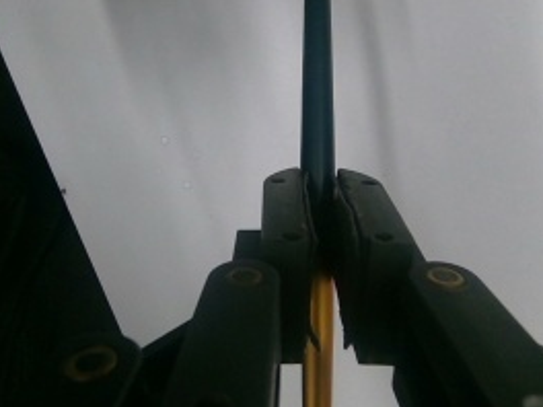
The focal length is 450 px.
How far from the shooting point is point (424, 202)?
0.21 metres

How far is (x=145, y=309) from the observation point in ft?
0.74

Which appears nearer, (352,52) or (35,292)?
(352,52)

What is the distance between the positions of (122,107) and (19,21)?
0.06m

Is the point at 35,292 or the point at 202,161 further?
the point at 35,292

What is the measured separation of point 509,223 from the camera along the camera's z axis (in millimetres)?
210

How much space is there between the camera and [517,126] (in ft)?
0.65

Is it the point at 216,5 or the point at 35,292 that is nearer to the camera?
the point at 216,5

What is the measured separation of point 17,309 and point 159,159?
20.7 centimetres

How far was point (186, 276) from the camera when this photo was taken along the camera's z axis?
0.720 ft

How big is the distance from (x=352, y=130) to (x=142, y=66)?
0.10m

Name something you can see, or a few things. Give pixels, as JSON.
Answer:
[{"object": "paintbrush", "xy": [317, 85]}]

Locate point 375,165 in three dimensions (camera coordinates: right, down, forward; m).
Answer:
(0.048, -0.018, 0.204)

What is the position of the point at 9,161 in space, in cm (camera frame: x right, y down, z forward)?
(-18.0, -2.9, 31.1)

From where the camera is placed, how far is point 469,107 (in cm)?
19.7

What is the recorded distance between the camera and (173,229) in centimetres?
21.4

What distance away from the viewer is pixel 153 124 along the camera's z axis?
20.2 centimetres

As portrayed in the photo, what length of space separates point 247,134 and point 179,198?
44mm
